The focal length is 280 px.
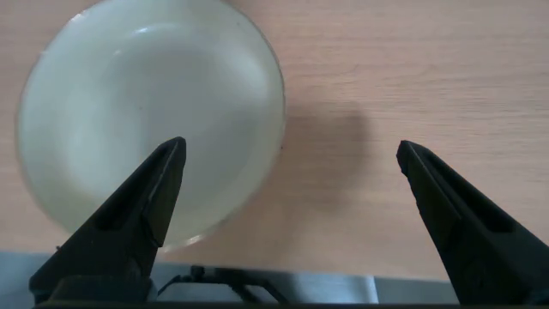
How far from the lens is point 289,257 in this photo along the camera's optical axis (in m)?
0.18

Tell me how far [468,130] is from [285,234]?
0.15m

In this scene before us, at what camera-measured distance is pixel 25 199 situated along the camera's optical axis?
0.19m

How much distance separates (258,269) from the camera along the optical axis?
17.7 centimetres

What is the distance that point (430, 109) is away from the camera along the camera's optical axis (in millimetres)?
202

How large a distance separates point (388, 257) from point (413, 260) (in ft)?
0.05

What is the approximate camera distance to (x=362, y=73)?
0.689ft

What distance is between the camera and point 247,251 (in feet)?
0.59

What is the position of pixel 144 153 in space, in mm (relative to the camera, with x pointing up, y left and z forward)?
(0, 88, 194)

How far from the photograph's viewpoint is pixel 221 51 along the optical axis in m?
0.21

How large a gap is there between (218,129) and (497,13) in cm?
24.2

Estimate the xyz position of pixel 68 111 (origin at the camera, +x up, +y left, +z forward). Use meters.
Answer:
(0.031, 0.146, 0.201)

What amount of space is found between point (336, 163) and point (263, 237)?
69 millimetres

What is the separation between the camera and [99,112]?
7.95 inches

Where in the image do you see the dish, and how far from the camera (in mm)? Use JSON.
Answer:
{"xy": [147, 120], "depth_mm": 202}
